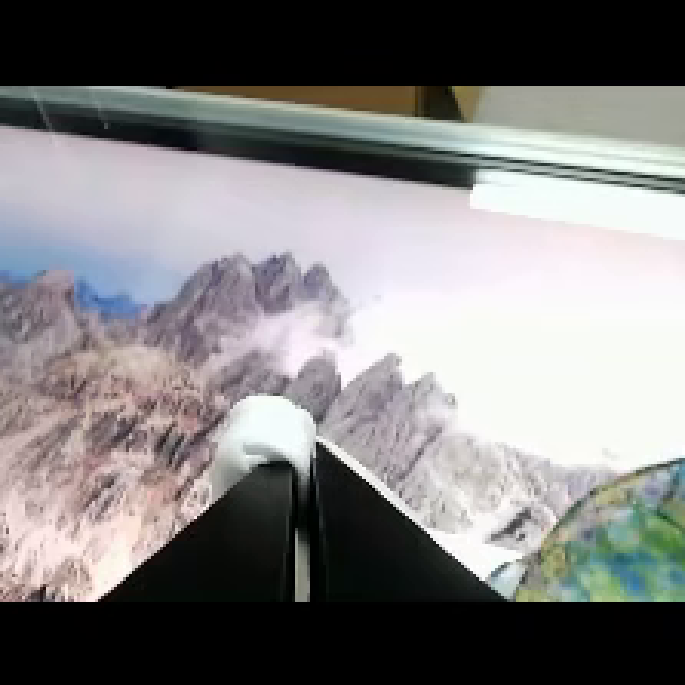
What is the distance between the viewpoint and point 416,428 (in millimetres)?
706

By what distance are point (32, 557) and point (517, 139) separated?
0.780 meters

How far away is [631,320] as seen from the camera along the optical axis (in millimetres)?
782

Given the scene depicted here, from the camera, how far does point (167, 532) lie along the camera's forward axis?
646 millimetres

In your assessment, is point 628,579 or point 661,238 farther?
point 661,238

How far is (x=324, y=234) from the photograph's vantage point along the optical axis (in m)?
0.901

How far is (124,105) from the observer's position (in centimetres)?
110.1

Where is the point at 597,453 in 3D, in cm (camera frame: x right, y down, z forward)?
(24.2, 10.6, 68.2)

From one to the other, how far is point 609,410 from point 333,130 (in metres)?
0.559

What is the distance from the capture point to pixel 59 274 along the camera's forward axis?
0.881 meters

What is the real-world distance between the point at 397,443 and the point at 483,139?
489mm

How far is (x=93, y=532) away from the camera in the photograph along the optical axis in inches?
25.50

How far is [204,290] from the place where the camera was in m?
0.850

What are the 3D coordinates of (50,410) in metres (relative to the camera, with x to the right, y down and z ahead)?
(-0.317, 0.073, 0.745)

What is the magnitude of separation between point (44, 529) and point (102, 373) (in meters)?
0.192

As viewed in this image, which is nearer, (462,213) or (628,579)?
(628,579)

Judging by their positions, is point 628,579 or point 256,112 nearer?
point 628,579

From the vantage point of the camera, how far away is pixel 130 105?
1.099 m

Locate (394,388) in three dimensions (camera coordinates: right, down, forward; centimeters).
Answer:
(5.4, 4.8, 73.9)

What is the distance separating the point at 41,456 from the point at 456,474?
420 mm

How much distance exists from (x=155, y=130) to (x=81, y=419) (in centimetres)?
52.6
